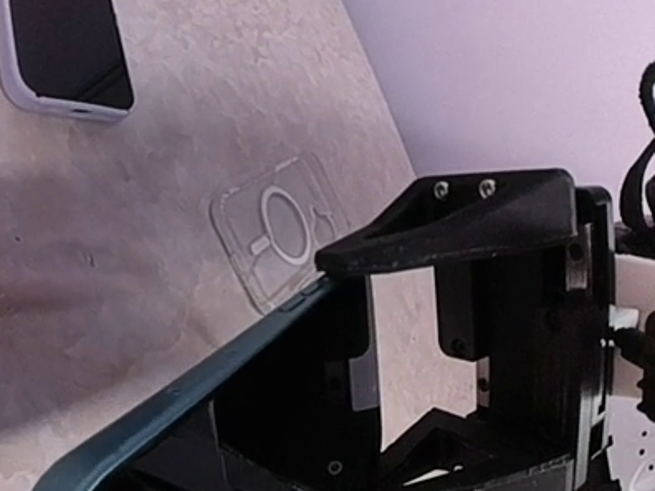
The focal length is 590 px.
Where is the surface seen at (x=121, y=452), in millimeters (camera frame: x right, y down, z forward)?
(-27, 28, 71)

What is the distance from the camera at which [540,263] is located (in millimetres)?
192

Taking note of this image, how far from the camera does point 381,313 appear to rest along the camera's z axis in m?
0.481

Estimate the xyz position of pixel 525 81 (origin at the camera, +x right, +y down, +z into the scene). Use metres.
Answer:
(0.265, -0.216, 0.730)

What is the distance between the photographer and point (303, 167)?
0.446 metres

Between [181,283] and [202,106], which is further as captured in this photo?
[202,106]

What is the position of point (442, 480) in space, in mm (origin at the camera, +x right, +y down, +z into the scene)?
(38, 74, 175)

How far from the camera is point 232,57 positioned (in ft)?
1.327

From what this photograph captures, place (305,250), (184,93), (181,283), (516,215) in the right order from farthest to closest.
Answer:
(305,250)
(184,93)
(181,283)
(516,215)

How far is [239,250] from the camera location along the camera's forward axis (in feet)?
1.084

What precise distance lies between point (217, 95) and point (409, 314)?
0.279 m

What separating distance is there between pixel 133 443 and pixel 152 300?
0.189 m

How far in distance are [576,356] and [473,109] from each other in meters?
0.632

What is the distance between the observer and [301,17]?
0.575m

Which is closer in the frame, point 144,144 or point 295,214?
point 144,144

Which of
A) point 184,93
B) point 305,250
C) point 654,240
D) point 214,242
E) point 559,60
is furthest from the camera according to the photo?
point 559,60

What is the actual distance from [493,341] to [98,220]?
0.172 metres

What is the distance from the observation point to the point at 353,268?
15.1 centimetres

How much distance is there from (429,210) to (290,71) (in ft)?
1.124

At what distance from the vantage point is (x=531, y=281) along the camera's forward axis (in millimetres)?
196

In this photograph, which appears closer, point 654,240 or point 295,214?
point 654,240

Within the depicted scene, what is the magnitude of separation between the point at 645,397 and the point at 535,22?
682 mm

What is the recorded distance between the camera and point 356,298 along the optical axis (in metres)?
0.163
